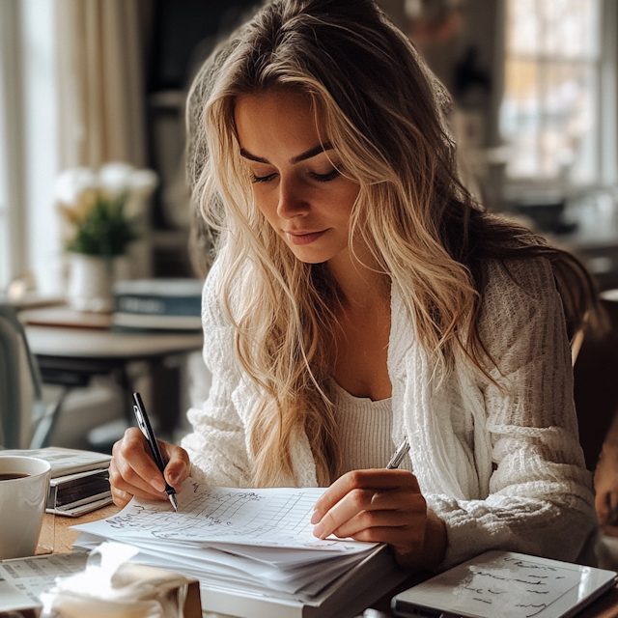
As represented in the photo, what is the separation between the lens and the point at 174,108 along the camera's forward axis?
3.76 metres

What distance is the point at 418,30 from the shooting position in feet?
15.2

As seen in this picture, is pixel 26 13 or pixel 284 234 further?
pixel 26 13

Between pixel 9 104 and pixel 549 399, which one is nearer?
pixel 549 399

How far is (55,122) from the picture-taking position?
3.42m

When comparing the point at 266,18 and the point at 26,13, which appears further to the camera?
the point at 26,13

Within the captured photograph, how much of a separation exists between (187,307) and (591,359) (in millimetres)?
1402

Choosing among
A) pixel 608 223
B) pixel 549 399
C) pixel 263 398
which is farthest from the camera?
pixel 608 223

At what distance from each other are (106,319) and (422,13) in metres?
2.88

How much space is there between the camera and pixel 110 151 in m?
3.58

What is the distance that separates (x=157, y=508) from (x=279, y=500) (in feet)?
0.43

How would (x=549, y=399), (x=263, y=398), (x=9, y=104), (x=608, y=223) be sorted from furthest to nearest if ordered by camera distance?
1. (x=608, y=223)
2. (x=9, y=104)
3. (x=263, y=398)
4. (x=549, y=399)

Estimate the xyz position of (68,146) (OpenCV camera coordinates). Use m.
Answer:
(-0.99, -0.67, 3.46)

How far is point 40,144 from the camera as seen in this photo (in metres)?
3.47

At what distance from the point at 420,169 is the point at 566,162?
4815mm

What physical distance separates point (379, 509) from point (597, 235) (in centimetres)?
490

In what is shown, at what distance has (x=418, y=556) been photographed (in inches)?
30.4

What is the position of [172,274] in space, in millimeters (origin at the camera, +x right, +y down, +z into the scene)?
(-644, -162, 3967)

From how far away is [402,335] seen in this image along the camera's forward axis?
1.17 metres

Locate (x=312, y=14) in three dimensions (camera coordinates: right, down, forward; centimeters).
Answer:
(0, -38, 109)

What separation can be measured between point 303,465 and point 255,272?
0.31 m

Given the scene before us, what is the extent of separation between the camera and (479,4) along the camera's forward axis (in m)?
4.87

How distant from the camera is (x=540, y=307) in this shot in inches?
42.4
